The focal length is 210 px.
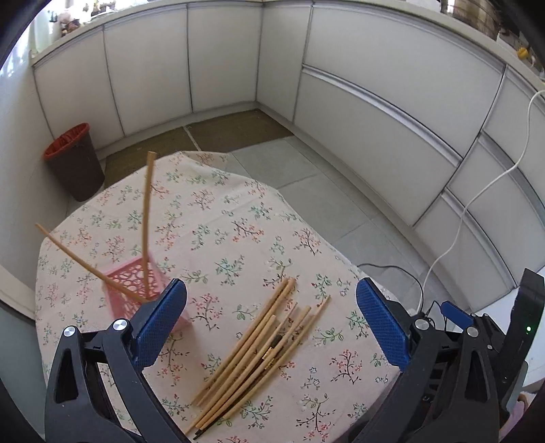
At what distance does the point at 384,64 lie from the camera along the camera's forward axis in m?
0.442

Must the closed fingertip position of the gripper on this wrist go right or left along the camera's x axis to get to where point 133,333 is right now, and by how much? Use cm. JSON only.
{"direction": "left", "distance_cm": 5.5}

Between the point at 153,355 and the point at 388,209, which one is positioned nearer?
the point at 153,355

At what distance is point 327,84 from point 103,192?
0.831 m

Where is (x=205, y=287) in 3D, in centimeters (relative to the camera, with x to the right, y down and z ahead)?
(-10.1, 9.7, 29.4)

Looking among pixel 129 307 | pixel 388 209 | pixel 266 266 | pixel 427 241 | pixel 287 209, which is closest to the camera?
pixel 129 307

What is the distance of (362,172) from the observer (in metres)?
0.749

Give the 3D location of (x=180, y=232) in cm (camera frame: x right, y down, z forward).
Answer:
(-16.3, 1.6, 34.7)

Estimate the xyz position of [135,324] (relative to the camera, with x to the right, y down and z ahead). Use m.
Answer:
(-0.057, 0.042, 0.066)

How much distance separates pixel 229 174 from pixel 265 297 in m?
0.272

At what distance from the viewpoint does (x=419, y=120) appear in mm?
450

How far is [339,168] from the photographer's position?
88.4 cm

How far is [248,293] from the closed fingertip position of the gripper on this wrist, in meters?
0.183

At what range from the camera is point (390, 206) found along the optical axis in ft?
2.239

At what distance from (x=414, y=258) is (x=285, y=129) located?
3.019 feet

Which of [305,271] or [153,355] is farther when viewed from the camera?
[305,271]

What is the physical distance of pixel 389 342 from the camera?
7.0 centimetres

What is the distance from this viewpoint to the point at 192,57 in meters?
0.742

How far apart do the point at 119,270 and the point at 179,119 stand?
1091mm

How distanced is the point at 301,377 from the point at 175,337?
0.182 m

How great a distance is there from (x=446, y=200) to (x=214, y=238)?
64.2cm

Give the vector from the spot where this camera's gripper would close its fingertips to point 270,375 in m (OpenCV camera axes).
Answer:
(-0.003, 0.165, 0.093)

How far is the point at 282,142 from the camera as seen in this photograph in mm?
1018

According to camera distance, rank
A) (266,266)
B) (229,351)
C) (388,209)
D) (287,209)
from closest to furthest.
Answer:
(229,351) → (266,266) → (287,209) → (388,209)

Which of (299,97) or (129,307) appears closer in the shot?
(129,307)

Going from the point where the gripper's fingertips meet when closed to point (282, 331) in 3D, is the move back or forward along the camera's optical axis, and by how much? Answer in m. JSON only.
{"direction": "forward", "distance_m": 0.135}

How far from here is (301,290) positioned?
0.306 m
